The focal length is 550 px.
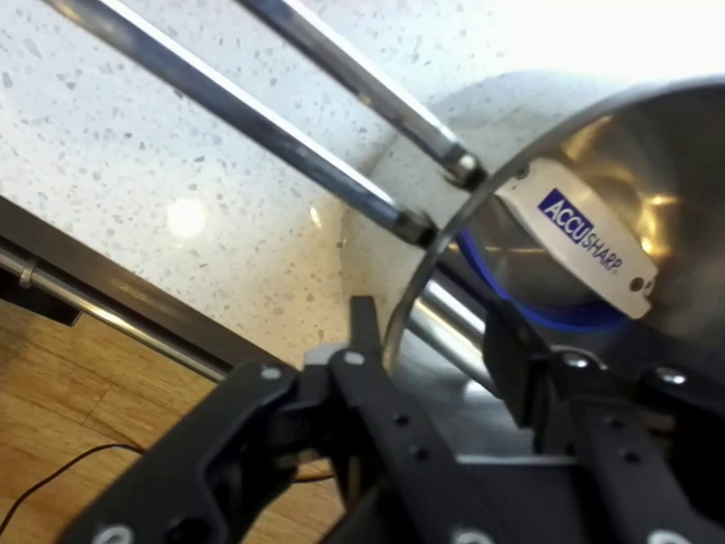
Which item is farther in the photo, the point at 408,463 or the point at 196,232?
the point at 196,232

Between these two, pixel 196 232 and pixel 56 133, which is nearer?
pixel 56 133

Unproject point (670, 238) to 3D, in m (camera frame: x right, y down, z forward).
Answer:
(0.143, -0.016, 0.267)

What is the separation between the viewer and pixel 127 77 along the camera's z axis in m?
0.202

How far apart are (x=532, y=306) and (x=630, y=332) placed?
0.051 metres

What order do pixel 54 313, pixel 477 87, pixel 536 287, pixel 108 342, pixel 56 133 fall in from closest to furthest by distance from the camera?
pixel 56 133 < pixel 477 87 < pixel 536 287 < pixel 54 313 < pixel 108 342

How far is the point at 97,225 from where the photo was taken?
220 mm

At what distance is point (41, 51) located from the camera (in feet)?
0.629

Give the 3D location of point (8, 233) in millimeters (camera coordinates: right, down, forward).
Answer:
(-178, -20, 270)

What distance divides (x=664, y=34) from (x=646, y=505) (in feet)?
0.763

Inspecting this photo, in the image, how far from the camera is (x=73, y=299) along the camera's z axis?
0.310 metres

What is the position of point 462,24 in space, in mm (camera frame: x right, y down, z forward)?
(39, -98, 222)

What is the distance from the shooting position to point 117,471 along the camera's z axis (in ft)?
4.437

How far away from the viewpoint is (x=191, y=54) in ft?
0.667

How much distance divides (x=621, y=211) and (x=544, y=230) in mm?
47

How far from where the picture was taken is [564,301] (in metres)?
0.284

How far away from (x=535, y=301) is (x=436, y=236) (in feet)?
0.492

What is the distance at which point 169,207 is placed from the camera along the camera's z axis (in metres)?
0.224

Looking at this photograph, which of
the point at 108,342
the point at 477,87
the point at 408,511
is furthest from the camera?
the point at 108,342

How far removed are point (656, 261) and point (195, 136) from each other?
0.220 metres

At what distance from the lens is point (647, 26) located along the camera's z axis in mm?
241

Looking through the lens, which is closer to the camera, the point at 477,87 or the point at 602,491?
the point at 602,491

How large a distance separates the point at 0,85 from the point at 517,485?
0.211 meters
